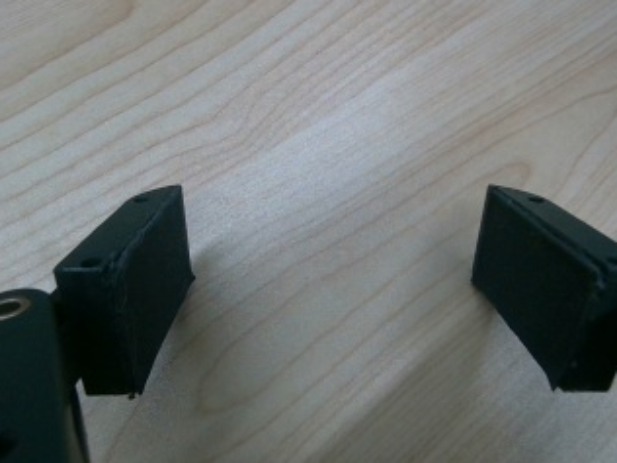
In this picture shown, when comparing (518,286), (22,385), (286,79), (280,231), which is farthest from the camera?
(286,79)

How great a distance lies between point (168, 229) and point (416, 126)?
0.080 m

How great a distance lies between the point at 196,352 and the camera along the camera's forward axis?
0.323 feet

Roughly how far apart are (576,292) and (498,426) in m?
0.042

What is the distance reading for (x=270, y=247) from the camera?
110 millimetres

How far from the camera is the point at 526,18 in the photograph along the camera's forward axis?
148 millimetres

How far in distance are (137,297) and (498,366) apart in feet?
0.266

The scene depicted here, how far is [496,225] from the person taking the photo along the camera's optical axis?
0.297ft

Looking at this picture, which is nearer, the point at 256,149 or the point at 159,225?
the point at 159,225

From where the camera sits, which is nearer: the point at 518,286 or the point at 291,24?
the point at 518,286

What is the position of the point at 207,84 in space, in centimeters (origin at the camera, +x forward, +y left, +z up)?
(13.2, 3.1, 4.6)

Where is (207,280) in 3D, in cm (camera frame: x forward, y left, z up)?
(10.6, 2.5, -1.2)

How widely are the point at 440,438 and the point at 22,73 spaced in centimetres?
15.7

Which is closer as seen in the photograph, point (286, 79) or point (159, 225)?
point (159, 225)

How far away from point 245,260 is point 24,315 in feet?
0.170

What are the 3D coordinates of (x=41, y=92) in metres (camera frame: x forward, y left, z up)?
(0.129, 0.082, 0.043)

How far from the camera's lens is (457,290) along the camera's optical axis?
0.106 metres

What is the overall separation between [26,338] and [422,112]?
4.52 inches

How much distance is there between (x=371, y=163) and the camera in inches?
4.78

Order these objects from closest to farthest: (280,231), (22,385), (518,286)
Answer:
(22,385), (518,286), (280,231)

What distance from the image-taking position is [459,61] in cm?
13.9

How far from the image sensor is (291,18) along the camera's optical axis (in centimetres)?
14.5

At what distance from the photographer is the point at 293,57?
0.451 ft
